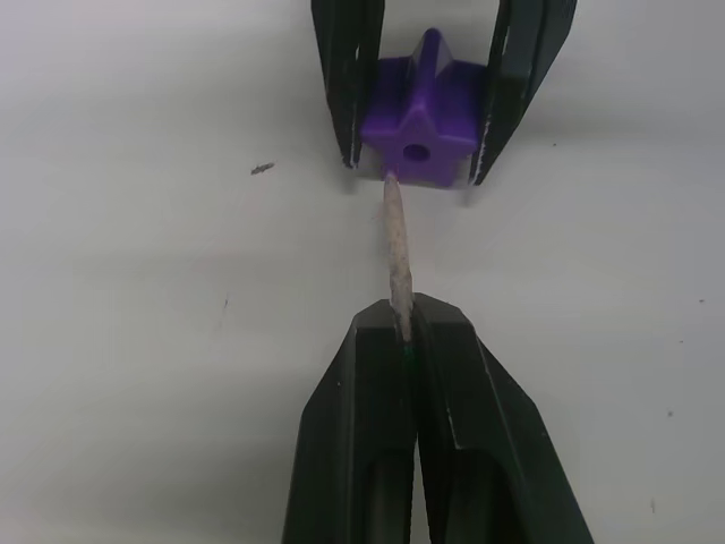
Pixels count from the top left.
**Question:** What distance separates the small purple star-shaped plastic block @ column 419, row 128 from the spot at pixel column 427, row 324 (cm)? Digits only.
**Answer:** 5.7

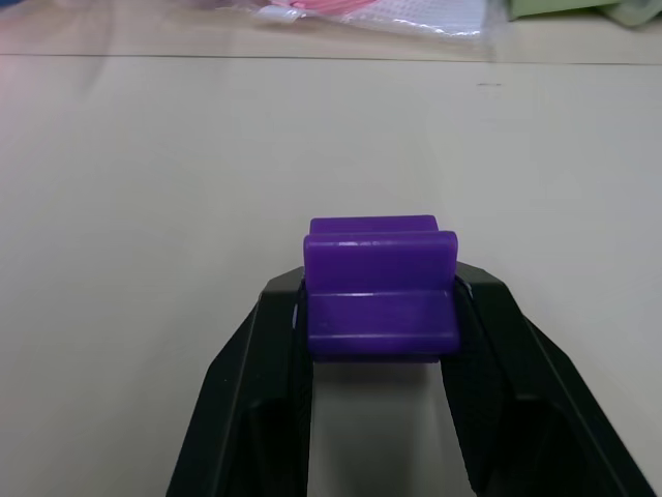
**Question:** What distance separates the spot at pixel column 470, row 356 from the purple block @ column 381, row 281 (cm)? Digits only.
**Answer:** 2.1

